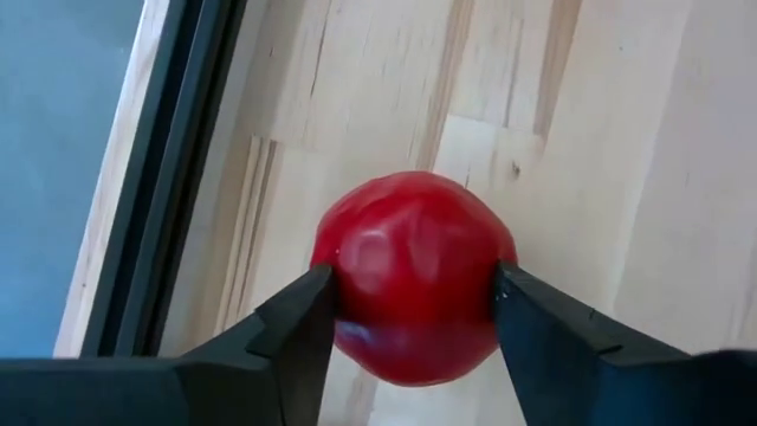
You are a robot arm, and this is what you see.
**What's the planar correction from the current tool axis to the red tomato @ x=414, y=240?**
left: 1 millimetre, up: 15 millimetres

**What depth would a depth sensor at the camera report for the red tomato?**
99 millimetres

